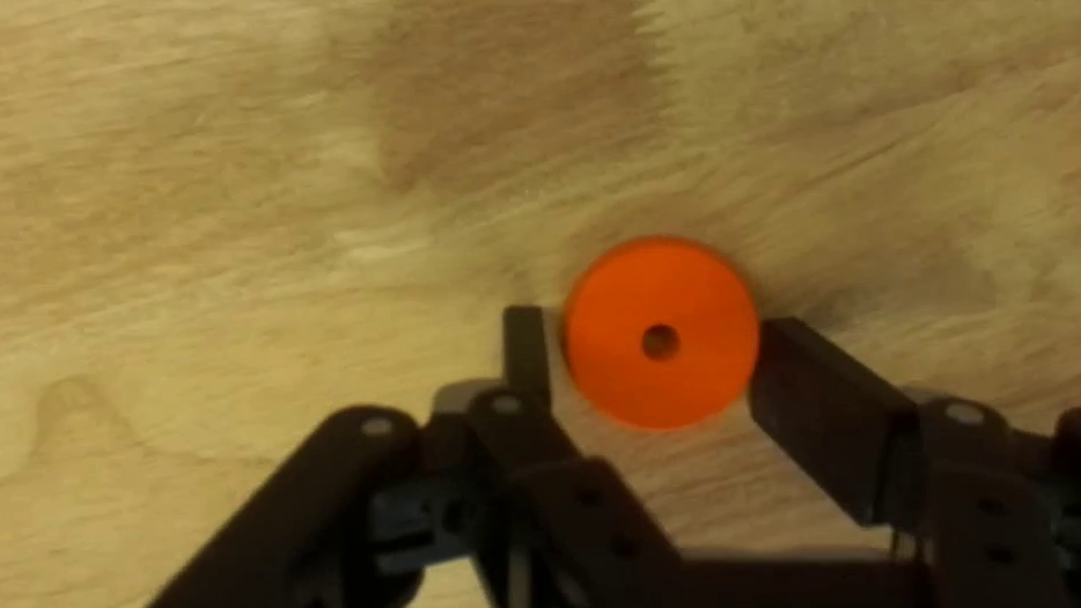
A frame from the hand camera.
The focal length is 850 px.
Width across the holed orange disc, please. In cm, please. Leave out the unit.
3.6
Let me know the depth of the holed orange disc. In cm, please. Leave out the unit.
15.8
